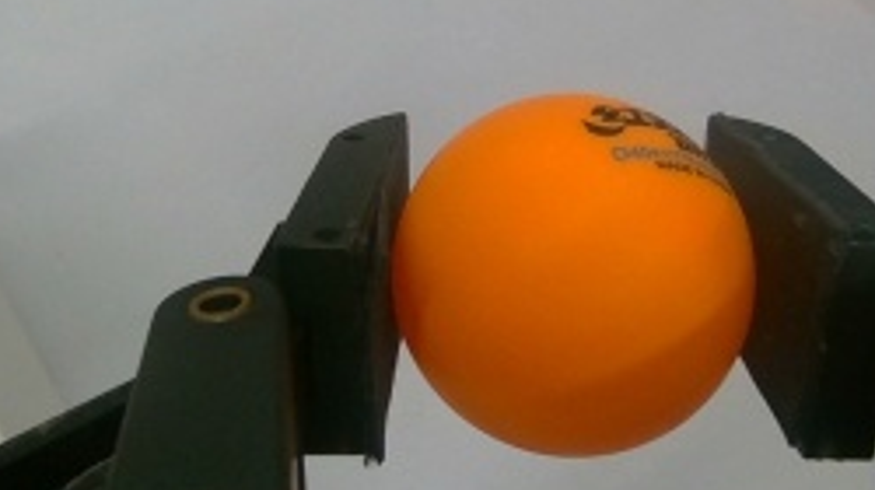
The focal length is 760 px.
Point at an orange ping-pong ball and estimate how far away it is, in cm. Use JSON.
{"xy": [572, 274], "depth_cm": 7.8}
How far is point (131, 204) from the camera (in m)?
0.261
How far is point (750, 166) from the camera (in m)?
0.093
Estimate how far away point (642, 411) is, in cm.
8.1
